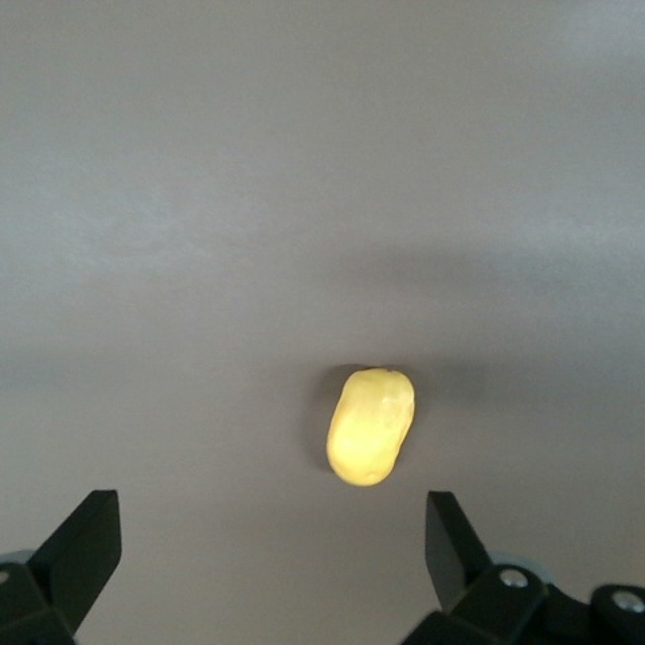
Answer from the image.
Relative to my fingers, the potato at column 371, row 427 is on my right.
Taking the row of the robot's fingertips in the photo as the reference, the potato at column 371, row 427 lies above it.
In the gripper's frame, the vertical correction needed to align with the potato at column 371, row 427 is 1.1 inches down.
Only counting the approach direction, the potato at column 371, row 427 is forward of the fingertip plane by 8.1 inches.
